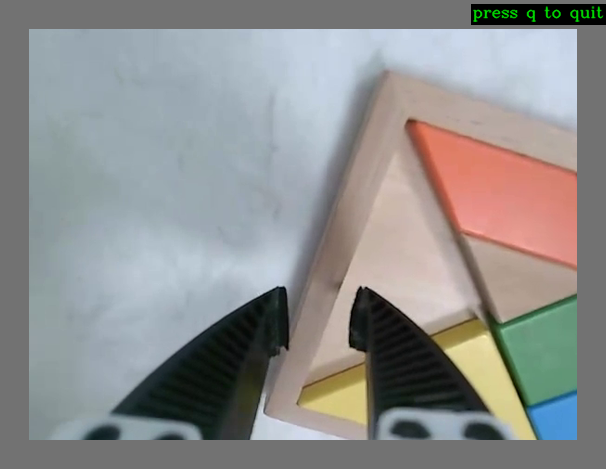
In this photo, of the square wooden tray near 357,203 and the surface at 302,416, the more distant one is the surface at 302,416.
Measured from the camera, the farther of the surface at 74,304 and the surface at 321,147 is the surface at 74,304.
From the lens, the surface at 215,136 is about 12.2 centimeters away.
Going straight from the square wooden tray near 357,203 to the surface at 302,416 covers 7.7 centimeters.
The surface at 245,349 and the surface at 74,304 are 7.8 centimeters apart.
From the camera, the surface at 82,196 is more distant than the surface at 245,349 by 3.1 centimeters.
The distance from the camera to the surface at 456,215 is 11.6 centimeters.
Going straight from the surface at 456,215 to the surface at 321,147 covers 4.3 centimeters.
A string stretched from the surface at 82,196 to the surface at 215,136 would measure 4.6 centimeters.
